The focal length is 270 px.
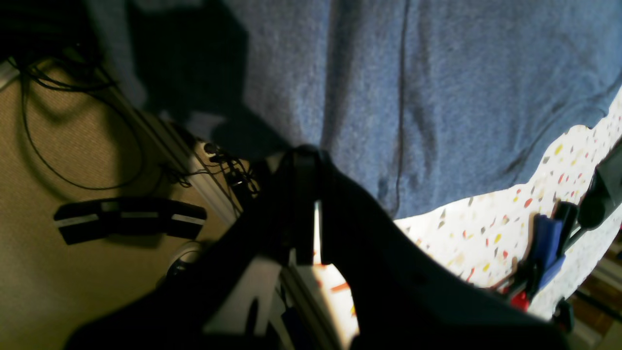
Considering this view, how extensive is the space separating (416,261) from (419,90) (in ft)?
0.365

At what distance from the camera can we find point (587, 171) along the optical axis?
1.155ft

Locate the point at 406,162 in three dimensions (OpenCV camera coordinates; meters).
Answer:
(0.056, -0.007, 0.156)

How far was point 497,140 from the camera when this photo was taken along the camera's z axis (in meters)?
0.212

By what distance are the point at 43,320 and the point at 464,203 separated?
3.763ft

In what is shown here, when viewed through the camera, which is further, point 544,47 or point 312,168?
point 544,47

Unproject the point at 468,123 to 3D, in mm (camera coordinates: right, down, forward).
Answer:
(108, -36, 183)

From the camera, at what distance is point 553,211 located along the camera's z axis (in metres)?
0.342

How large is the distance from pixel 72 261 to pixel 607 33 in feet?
3.758

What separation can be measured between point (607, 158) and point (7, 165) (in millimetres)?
1157

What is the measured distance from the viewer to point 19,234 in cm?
67.4

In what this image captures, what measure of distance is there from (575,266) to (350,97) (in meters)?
0.632

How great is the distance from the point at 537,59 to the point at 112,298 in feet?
3.734

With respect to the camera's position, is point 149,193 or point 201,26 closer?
point 201,26

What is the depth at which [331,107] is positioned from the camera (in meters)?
0.121

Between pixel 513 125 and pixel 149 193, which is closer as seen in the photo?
pixel 513 125

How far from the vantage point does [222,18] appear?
0.092m

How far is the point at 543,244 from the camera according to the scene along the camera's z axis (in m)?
0.318

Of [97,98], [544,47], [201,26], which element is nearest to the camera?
[201,26]

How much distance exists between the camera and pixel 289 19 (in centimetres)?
9.9

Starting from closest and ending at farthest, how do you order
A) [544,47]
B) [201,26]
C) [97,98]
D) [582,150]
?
[201,26] → [544,47] → [582,150] → [97,98]

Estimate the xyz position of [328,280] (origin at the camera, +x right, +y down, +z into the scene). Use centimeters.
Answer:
(1.1, 7.0, 17.7)

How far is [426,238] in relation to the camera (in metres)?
0.223
